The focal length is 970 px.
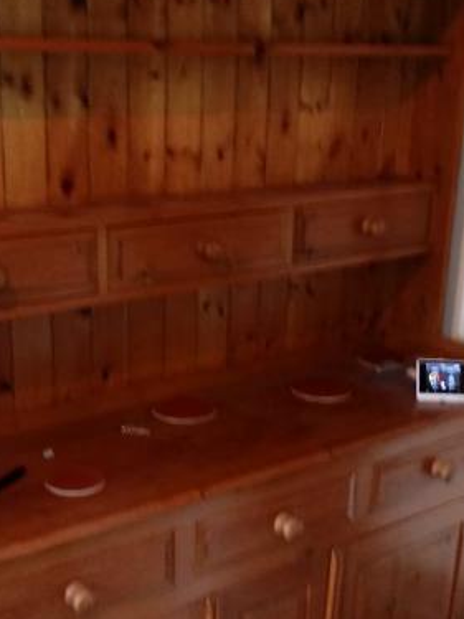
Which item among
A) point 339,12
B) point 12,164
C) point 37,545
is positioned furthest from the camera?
point 339,12

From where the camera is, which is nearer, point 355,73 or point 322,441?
point 322,441

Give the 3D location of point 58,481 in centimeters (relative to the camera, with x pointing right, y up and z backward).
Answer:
(-30, -29, -164)

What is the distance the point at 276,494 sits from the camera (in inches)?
70.3

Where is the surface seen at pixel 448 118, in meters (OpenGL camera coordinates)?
(0.49, 0.43, -2.27)

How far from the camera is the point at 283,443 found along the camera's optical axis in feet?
6.12

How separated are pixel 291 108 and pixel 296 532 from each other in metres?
0.93

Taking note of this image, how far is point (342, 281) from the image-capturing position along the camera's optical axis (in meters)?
2.39

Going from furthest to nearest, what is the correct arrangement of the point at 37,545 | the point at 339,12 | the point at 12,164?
the point at 339,12, the point at 12,164, the point at 37,545

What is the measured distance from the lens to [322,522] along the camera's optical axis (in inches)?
74.3

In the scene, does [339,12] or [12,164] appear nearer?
[12,164]

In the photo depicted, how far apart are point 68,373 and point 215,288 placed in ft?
1.26

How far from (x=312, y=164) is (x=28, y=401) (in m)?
0.85

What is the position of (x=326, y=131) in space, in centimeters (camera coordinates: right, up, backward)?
(21, 40, -224)

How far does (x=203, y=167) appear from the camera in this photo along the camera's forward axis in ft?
6.75

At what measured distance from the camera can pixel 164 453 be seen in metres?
1.80

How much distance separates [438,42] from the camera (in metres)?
2.32

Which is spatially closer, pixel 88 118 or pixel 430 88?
pixel 88 118

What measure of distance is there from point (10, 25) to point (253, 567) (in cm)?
107

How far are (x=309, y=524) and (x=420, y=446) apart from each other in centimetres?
32

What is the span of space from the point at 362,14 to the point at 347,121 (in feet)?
0.76

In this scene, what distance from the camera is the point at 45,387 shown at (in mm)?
1921

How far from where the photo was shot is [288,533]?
1.79 metres
